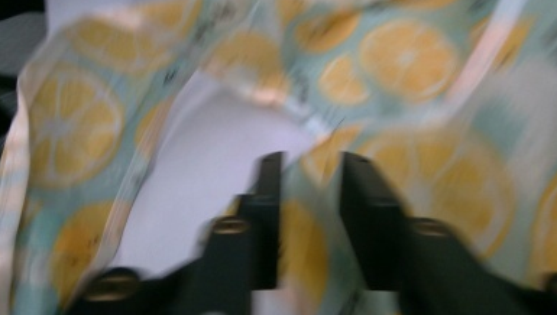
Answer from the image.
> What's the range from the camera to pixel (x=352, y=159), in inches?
Pixel (x=352, y=159) sits about 4.0 in away.
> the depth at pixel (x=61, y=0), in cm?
Roughly 22.6 cm from the viewpoint.
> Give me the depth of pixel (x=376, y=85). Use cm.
It's 15.9 cm away.
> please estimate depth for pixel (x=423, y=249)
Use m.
Close to 0.063 m.
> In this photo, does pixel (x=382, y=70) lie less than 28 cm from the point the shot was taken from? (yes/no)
Yes
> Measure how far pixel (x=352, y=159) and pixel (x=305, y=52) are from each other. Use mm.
Approximately 88 mm.
